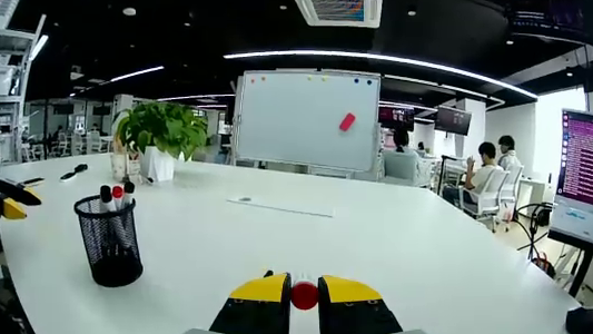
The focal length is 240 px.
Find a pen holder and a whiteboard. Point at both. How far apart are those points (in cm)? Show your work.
Pen holder: at (108, 232), depth ≈ 19.5 cm
Whiteboard: at (292, 113), depth ≈ 143.8 cm
Difference across the image ≈ 46.7 cm
Depth difference = 143.8 - 19.5 = 124.3 cm
Total distance = √(difference across the image² + depth difference²) = √(46.7² + 124.3²) = 132.8 cm
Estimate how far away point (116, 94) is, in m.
4.799
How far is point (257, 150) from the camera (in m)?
1.521
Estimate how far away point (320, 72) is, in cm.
136.7
